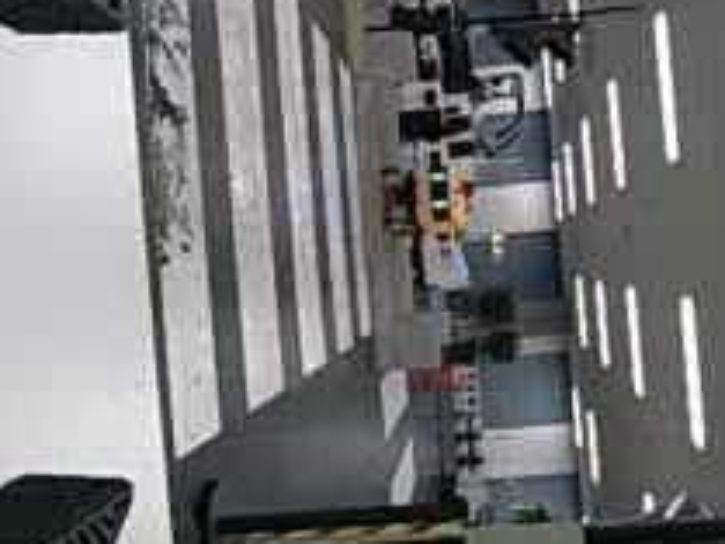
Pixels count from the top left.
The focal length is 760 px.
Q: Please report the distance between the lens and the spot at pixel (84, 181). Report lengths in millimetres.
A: Approximately 529 millimetres.
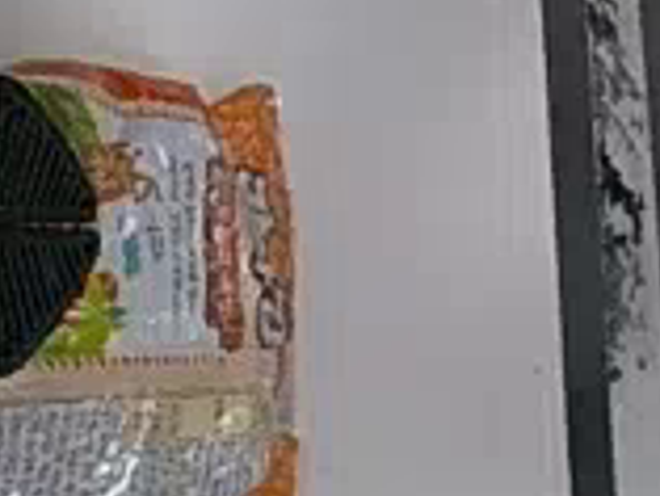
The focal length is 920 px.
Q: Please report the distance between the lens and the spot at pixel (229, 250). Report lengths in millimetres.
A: Approximately 262 millimetres.
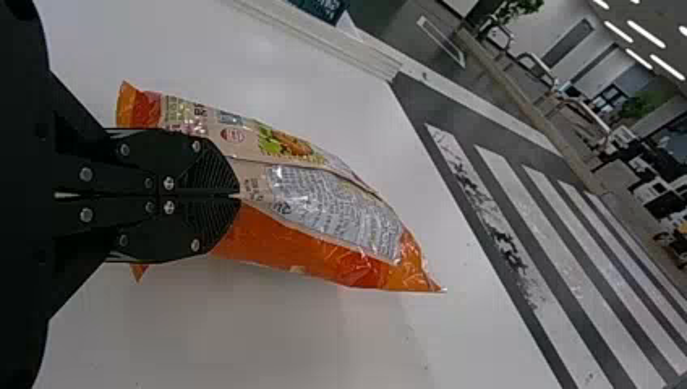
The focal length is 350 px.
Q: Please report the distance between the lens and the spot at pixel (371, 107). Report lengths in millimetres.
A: Approximately 621 millimetres.
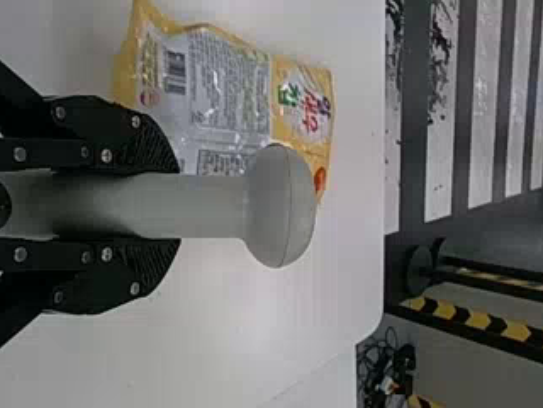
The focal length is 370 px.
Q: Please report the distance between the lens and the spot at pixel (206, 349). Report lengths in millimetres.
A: Approximately 381 millimetres.
